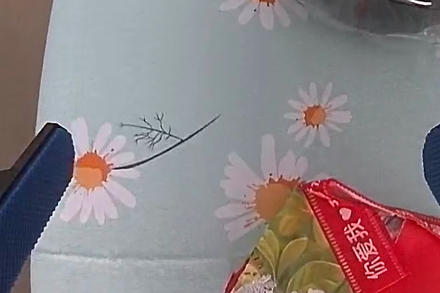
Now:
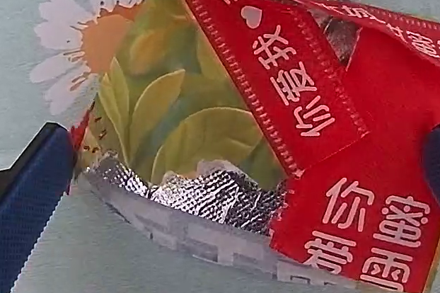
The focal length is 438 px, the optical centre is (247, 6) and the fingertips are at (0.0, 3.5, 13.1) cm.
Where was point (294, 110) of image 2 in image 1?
[364, 264]
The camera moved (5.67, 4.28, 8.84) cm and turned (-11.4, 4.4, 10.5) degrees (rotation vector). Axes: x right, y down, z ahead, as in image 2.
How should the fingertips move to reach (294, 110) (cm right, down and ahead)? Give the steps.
In image 1: (364, 264)
Lens distortion: too large to triangulate
Estimated depth ≈ 10.9 cm
Right of the camera = (x − centre x) × depth / focal length = (294 − 247) × 10.9 / 438 = 1.2 cm
Down from the camera = (y − centre y) × depth / focal length = (110 − 6) × 10.9 / 438 = 2.6 cm
From the fingertips = (right, down, depth) − fingertips = (1.2, 2.6, 10.9) − (0.0, 3.5, 13.1) = (1.2, -0.9, -2.2) cm
Between the fingers? maybe
